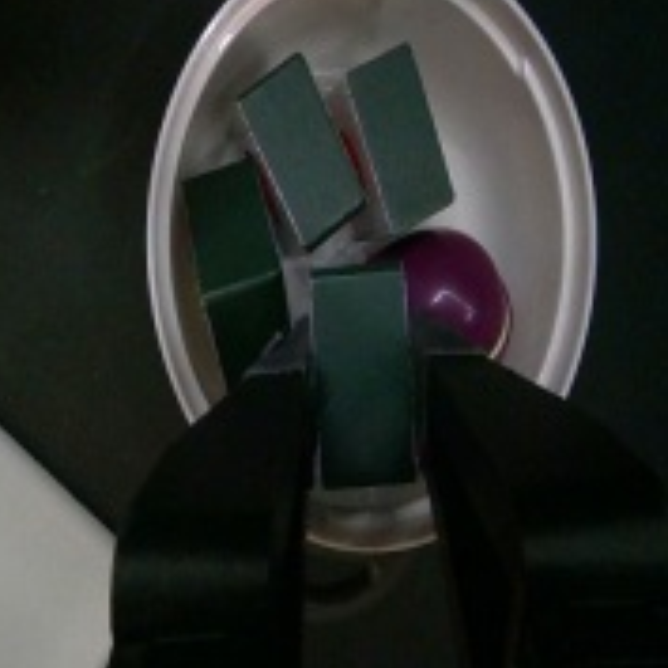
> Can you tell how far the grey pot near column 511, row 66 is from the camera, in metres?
Somewhere near 0.165 metres.
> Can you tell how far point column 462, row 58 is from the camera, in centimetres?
The depth is 17.5 centimetres.
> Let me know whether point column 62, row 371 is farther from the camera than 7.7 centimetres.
yes
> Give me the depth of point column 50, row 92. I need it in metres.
0.179 metres.
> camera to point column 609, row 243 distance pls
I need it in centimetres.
I'd estimate 22.4 centimetres.
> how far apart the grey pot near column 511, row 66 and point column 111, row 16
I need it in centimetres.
Around 12.4 centimetres.
